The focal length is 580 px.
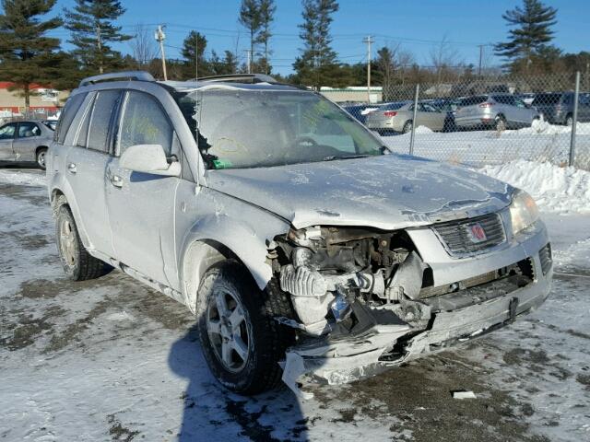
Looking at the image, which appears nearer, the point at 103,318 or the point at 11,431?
the point at 11,431

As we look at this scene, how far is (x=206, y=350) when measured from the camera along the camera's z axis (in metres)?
3.61

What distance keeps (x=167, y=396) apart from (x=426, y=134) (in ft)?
61.6

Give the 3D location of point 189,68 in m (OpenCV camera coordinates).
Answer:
(-7.92, -11.45, 43.44)

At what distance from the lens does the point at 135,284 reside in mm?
5742

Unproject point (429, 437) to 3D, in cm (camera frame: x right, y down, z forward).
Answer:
(69, 111, 296)

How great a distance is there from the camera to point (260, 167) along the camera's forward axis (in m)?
3.89

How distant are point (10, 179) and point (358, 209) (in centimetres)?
1427

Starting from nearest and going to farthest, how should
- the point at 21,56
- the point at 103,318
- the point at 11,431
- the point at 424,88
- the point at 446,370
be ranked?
the point at 11,431 → the point at 446,370 → the point at 103,318 → the point at 424,88 → the point at 21,56

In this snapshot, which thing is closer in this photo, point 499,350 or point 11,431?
point 11,431

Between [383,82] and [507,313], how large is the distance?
175 ft

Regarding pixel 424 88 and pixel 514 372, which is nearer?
pixel 514 372

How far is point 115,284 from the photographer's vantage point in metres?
5.75

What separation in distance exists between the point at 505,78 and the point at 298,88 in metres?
18.1

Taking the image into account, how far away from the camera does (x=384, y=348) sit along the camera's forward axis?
2.85m

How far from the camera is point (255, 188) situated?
131 inches

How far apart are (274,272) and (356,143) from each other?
1.95 metres

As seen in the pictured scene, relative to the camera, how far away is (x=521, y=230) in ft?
11.9

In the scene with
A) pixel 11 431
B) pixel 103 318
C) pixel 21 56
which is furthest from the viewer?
pixel 21 56

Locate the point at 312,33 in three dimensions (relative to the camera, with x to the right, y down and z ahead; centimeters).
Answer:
(153, -1686, 5203)

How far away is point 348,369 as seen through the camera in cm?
282

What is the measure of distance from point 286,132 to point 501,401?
235cm

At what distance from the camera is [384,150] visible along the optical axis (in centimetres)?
477
